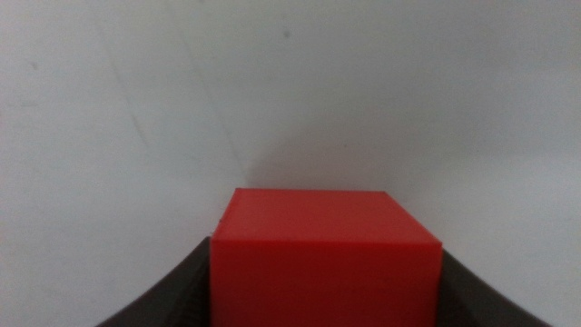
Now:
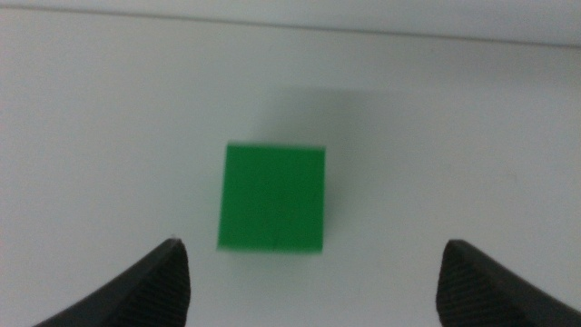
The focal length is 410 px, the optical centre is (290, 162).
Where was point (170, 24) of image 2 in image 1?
out of view
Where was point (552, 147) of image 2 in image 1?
out of view
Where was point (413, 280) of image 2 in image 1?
out of view
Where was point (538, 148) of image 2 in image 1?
out of view
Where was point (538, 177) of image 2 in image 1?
out of view
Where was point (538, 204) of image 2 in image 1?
out of view
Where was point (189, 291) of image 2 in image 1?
on the gripper
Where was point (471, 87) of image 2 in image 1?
out of view
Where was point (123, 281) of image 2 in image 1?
on the gripper
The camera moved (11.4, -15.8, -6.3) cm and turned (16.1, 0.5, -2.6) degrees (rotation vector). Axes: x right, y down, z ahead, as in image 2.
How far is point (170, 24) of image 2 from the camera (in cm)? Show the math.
In image 1: out of view, so can't triangulate
Depth ≈ 26.2 cm
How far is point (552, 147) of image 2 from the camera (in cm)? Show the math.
In image 1: out of view, so can't triangulate
Depth ≈ 26.8 cm
